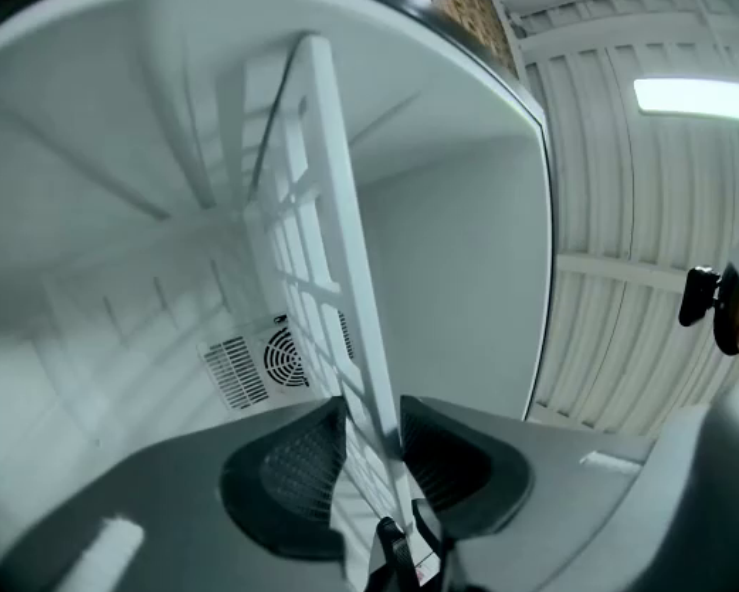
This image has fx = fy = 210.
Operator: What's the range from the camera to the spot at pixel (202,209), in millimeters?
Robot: Maybe 162 millimeters.
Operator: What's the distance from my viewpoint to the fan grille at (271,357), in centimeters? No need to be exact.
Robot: Roughly 22 centimeters from the viewpoint.
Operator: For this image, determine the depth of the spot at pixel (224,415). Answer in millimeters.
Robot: Maybe 207 millimeters.
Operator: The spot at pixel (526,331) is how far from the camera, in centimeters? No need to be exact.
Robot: Depth: 15 centimeters.
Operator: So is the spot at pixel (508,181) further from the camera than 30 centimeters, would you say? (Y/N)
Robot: N.
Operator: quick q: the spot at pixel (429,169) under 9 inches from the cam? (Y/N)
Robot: Y.
